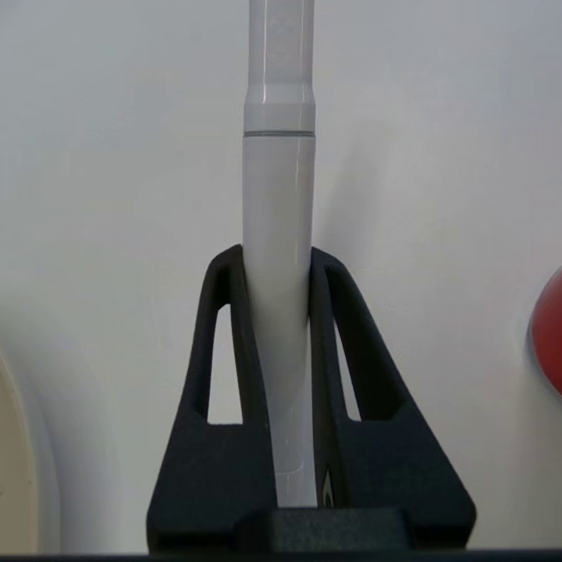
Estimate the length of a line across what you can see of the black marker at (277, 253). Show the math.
Real size ~ 1.5 cm
Edges: (243, 253), (310, 253)
Size in the image = 310 - 243 = 67 px
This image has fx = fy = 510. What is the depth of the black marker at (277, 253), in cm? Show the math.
Depth = focal length * real size / size in the image = 510 * 1.5 / 67 = 11.4 cm
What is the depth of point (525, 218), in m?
0.182
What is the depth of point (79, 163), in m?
0.241
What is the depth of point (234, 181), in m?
0.218
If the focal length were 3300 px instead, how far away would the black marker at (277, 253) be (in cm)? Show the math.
Depth = focal length * real size / size in the image = 3300 * 1.5 / 67 = 73.9 cm
